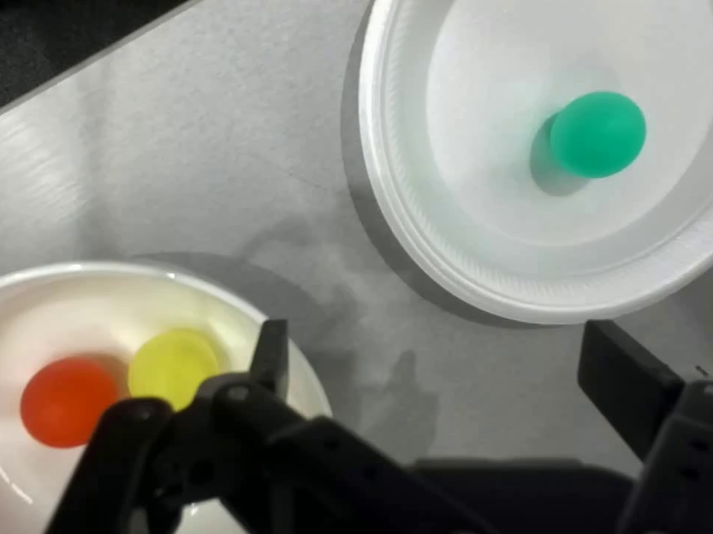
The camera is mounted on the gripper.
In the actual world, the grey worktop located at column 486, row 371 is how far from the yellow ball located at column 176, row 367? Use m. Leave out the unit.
0.175
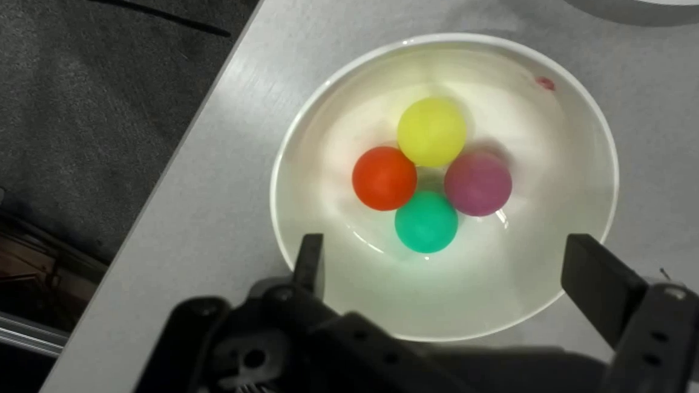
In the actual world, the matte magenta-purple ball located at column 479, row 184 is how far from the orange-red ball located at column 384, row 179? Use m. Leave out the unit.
0.055
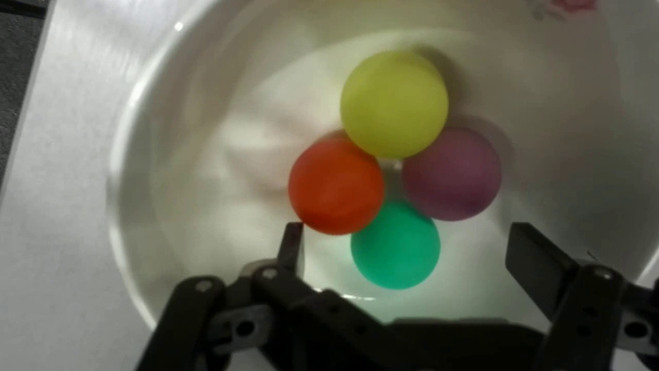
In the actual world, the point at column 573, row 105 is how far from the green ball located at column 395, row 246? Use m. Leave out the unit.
0.085
